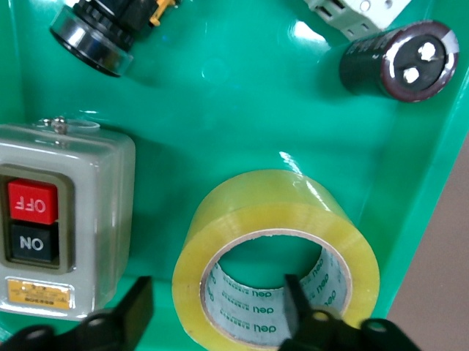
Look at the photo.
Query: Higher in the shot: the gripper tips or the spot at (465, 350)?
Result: the gripper tips
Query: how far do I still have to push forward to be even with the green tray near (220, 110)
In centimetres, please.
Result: 0.7 centimetres
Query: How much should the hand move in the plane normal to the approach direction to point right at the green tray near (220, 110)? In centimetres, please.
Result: 0.1 centimetres to the right, then 10.1 centimetres up
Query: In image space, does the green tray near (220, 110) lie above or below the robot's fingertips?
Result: above
